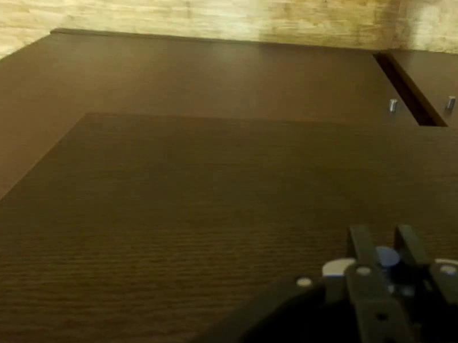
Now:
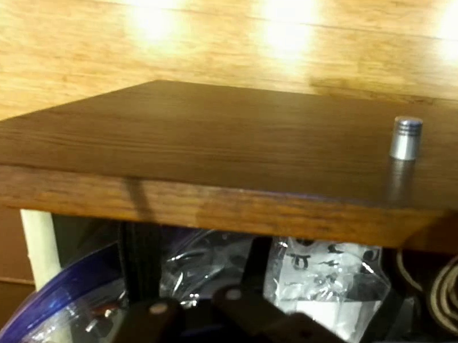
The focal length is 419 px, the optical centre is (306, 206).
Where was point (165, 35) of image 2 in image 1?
out of view
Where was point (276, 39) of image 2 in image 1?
out of view
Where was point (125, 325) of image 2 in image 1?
on the gripper
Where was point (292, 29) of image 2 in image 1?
out of view
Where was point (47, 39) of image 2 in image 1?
out of view
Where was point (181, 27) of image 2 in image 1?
out of view
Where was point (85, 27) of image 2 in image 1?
out of view
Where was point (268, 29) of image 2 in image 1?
out of view
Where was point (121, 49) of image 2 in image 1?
out of view
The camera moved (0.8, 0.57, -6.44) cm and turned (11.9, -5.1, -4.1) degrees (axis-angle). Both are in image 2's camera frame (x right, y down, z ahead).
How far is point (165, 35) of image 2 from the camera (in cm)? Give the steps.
In image 1: out of view, so can't triangulate
Estimated depth ≈ 102.9 cm
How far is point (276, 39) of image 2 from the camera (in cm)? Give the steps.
In image 1: out of view, so can't triangulate
Estimated depth ≈ 101.7 cm
